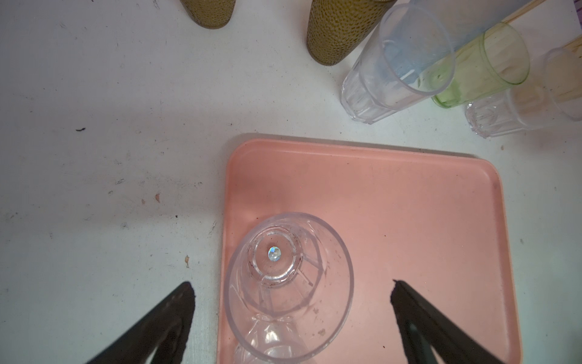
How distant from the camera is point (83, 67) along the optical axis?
19.5 cm

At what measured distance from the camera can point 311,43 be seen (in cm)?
24.2

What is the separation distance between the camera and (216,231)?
205 mm

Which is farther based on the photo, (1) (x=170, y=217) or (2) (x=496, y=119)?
(2) (x=496, y=119)

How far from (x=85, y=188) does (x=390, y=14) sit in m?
0.310

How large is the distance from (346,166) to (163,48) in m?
0.235

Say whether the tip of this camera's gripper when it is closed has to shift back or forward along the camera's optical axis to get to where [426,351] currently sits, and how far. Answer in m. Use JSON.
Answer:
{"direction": "back", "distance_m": 0.019}

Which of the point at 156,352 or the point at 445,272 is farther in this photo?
the point at 445,272

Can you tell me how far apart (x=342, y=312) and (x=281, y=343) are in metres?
0.044

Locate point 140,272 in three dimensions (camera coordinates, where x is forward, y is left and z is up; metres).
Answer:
(0.186, 0.139, -0.080)

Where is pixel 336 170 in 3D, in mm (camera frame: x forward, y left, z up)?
(243, -53, 10)

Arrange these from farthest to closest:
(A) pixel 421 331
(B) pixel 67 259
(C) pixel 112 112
(C) pixel 112 112, (B) pixel 67 259, (A) pixel 421 331

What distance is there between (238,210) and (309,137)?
0.372 ft

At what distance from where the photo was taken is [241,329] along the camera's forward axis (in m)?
0.121

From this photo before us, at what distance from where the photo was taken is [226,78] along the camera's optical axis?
0.747 feet

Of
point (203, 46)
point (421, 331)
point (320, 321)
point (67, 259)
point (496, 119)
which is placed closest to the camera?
point (421, 331)

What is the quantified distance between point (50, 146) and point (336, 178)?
10.86 inches

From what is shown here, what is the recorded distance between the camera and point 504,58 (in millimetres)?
259

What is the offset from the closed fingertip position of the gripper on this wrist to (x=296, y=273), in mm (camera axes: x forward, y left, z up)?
(121, -4, -43)

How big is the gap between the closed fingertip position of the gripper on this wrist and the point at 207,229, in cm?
13.8

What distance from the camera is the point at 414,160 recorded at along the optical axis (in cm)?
27.3

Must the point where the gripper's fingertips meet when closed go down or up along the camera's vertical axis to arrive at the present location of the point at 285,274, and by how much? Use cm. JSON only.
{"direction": "down", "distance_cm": 4.3}

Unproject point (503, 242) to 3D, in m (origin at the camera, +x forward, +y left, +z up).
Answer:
(0.287, -0.298, -0.085)

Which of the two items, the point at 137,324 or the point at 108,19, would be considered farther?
the point at 108,19

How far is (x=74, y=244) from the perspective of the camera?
176 mm

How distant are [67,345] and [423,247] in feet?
1.201

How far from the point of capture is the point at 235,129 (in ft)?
0.731
